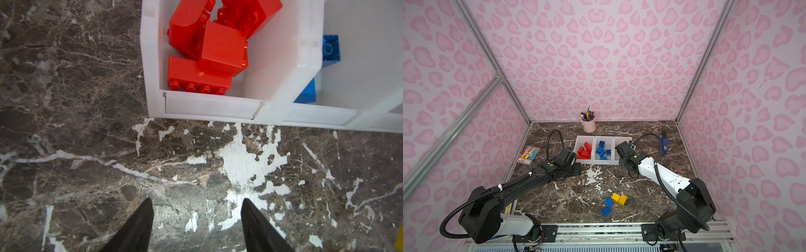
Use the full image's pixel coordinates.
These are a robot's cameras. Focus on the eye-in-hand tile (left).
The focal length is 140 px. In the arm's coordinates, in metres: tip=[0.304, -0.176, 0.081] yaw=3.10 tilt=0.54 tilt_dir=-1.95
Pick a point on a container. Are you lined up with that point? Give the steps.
Container: pixel (209, 106)
Going straight down, the gripper lands at: (182, 175)
Error right in the picture ≈ 0.019 m
Error up in the picture ≈ 0.069 m
Picture right, in the arm's axes = (cos(yaw), sin(yaw)) = (cos(3.10), sin(3.10)) = (-0.999, 0.042)
Picture up, in the arm's axes = (-sin(yaw), cos(yaw)) = (-0.042, -0.999)
Move = error right × picture right + error up × picture up = 0.019 × (-0.999, 0.042) + 0.069 × (-0.042, -0.999) = (-0.022, -0.068) m
New position = tip + move = (0.304, -0.176) + (-0.022, -0.068) = (0.282, -0.244) m
Length of the move = √((-0.022)² + (-0.068)²) = 0.071 m
Lined up (within 0.02 m)? 0.071 ≥ 0.02, so no
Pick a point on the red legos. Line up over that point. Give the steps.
Red legos: pixel (217, 52)
Going straight down, the gripper lands at: (182, 175)
Error right in the picture ≈ 0.024 m
Error up in the picture ≈ 0.112 m
Picture right, in the arm's axes = (cos(yaw), sin(yaw)) = (cos(3.10), sin(3.10)) = (-0.999, 0.042)
Picture up, in the arm's axes = (-sin(yaw), cos(yaw)) = (-0.042, -0.999)
Move = error right × picture right + error up × picture up = 0.024 × (-0.999, 0.042) + 0.112 × (-0.042, -0.999) = (-0.029, -0.111) m
New position = tip + move = (0.304, -0.176) + (-0.029, -0.111) = (0.275, -0.287) m
Length of the move = √((-0.029)² + (-0.111)²) = 0.115 m
Lined up before the move (within 0.02 m)? 0.115 ≥ 0.02, so no
